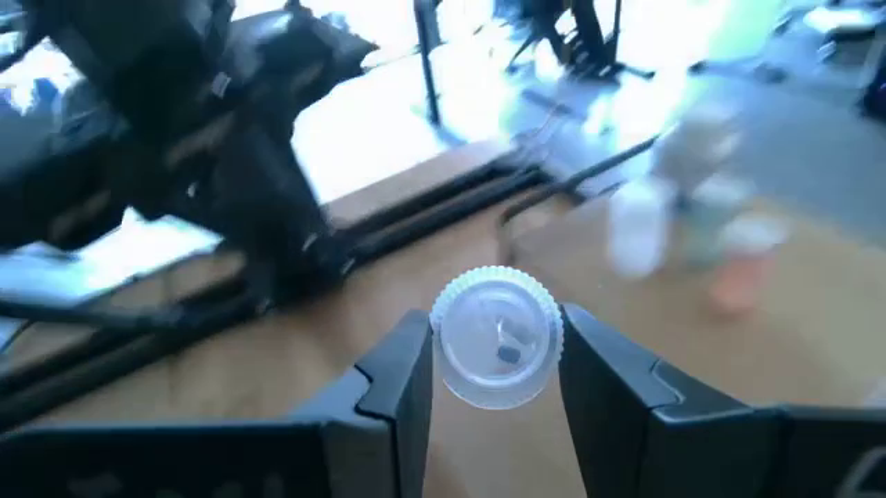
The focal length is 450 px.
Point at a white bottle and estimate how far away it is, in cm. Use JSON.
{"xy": [641, 201], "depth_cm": 27.9}
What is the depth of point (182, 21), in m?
0.207
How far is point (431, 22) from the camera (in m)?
2.373
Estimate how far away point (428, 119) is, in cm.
290.7
